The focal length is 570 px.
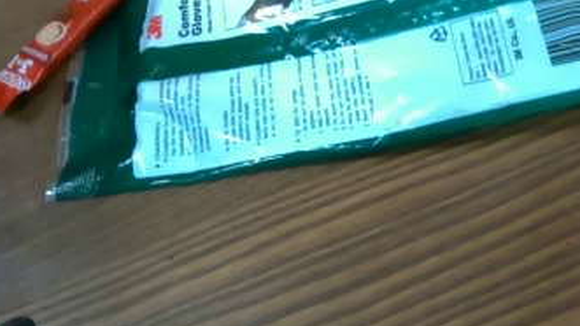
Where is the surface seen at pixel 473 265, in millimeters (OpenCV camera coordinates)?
(76, 42, 229)

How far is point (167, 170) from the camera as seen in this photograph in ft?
0.898

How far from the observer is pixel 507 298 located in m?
0.220

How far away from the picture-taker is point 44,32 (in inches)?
12.78

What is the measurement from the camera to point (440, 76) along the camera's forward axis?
0.814ft

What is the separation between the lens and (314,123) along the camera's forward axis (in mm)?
263

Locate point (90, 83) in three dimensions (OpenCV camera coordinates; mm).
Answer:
(-104, -42, 310)

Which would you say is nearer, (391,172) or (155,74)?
(391,172)

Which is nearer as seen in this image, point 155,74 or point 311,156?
point 311,156

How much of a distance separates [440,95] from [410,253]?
0.230 feet

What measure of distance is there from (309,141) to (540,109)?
0.102 metres

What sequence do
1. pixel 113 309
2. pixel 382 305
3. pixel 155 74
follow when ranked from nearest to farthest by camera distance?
pixel 382 305 < pixel 113 309 < pixel 155 74

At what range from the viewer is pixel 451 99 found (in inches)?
9.56

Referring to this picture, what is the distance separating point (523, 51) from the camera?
9.29 inches

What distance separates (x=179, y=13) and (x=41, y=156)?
0.102 meters

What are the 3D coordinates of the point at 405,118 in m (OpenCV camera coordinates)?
(0.052, -0.020, 0.250)

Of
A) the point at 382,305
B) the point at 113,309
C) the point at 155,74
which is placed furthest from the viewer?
the point at 155,74

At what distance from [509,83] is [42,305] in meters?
0.224

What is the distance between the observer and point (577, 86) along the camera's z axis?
22.4cm

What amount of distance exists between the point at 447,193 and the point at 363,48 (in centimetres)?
8.0

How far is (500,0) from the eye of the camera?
0.247m

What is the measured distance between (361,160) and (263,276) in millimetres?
68

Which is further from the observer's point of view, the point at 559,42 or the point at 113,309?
the point at 113,309
